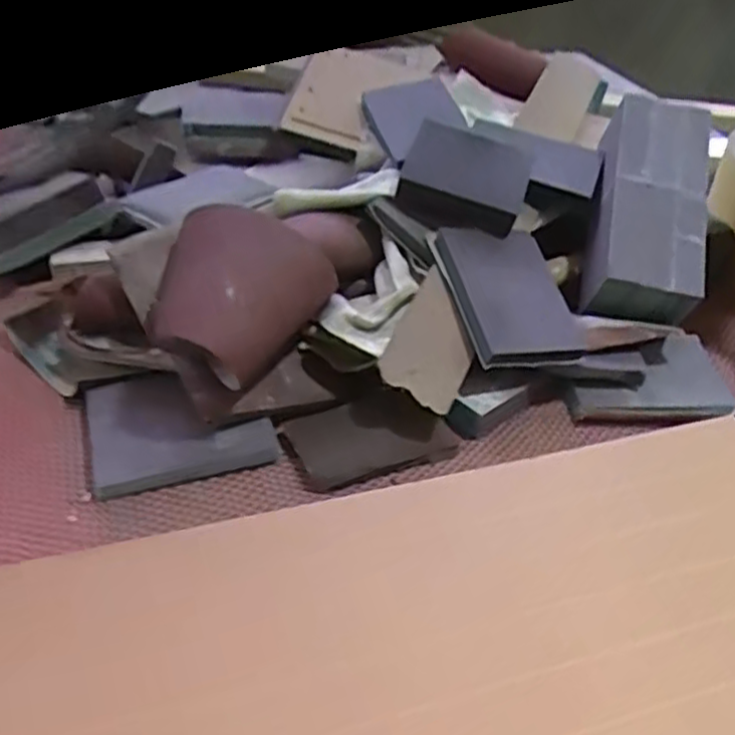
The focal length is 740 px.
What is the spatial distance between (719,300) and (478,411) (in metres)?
0.294

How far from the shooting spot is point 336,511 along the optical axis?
1.430 feet

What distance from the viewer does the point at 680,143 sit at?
0.604 meters

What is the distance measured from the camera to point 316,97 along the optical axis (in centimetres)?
71.0

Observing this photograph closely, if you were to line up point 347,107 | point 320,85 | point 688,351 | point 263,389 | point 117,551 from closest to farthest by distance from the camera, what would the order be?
point 117,551, point 263,389, point 688,351, point 320,85, point 347,107

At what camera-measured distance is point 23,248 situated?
0.595 metres

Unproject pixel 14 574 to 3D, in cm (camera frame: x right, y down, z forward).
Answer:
(-18.9, 11.1, 39.8)

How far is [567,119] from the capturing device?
70.9cm

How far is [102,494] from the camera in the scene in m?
0.474

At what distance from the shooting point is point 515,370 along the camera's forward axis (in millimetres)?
528

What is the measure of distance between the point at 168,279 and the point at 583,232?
1.134ft

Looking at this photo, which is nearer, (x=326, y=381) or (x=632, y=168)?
(x=326, y=381)

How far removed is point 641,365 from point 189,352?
331 millimetres

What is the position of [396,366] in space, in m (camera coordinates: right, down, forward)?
(0.019, 0.000, 0.504)

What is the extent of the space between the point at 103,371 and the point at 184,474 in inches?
4.53

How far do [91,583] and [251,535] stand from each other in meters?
0.088

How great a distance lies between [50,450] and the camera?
1.751 feet

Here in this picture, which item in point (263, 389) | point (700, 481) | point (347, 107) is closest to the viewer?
point (700, 481)

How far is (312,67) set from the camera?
0.675 meters

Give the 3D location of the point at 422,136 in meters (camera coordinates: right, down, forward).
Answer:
(0.042, -0.179, 0.575)

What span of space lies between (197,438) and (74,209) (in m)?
0.220

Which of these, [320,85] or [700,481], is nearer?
[700,481]
